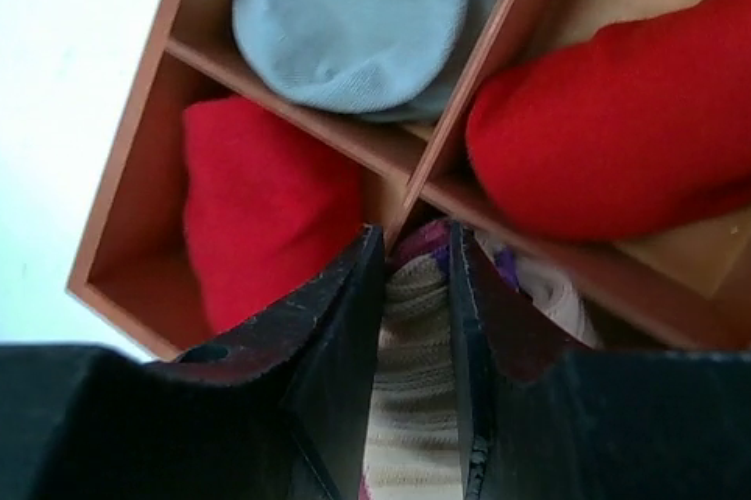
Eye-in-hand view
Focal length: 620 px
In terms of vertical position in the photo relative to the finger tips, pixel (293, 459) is further down.
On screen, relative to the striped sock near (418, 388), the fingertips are higher.
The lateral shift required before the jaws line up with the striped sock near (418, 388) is 0.1 cm to the right.
